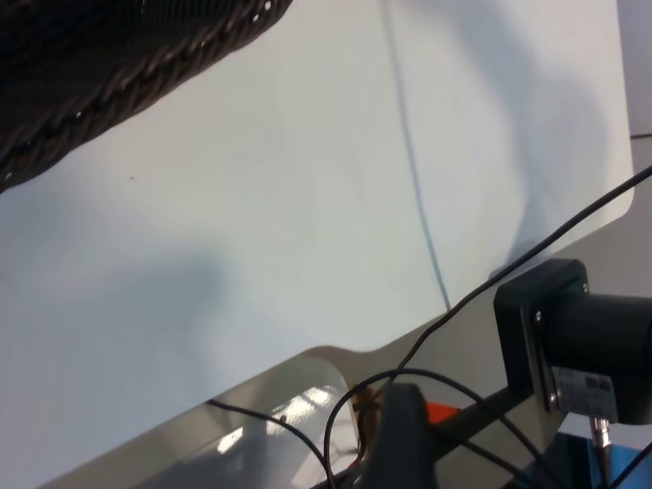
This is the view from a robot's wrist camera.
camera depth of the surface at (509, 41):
14.9 inches
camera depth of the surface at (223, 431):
14.0 inches
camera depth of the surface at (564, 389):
13.5 inches
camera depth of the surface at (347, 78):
11.8 inches
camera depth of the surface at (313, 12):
11.2 inches
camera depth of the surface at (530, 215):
15.9 inches
